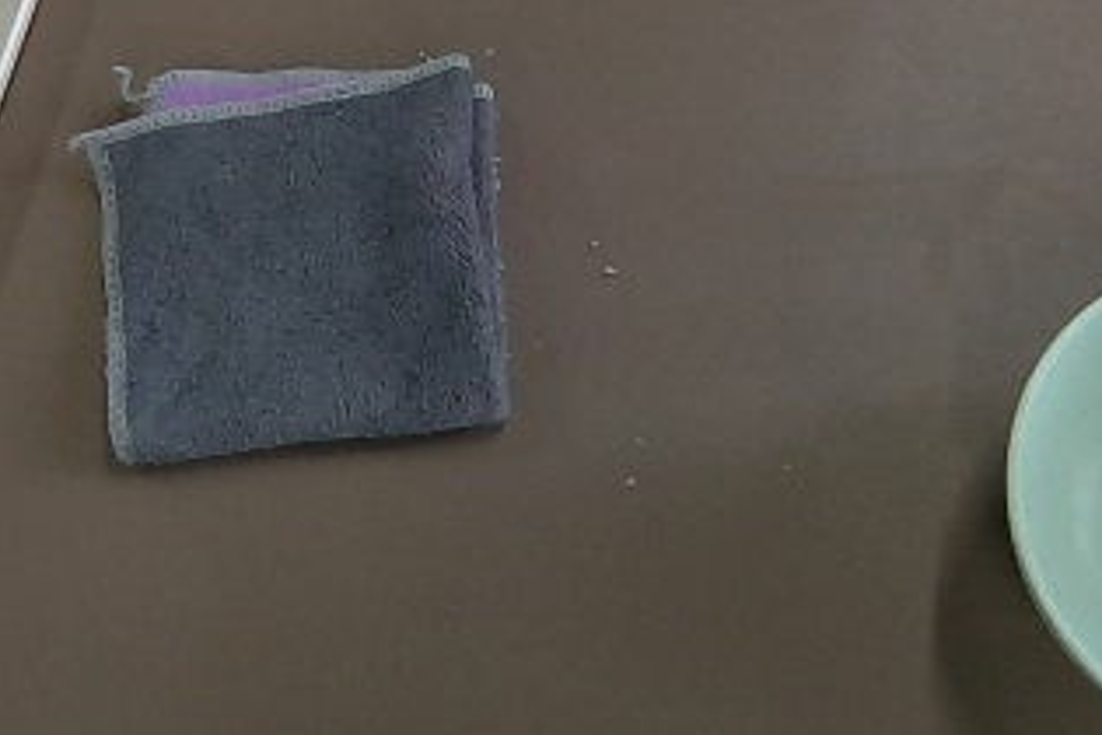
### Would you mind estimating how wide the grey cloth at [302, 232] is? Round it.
Maybe 13 cm.

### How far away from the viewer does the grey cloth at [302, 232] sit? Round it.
Looks like 52 cm.

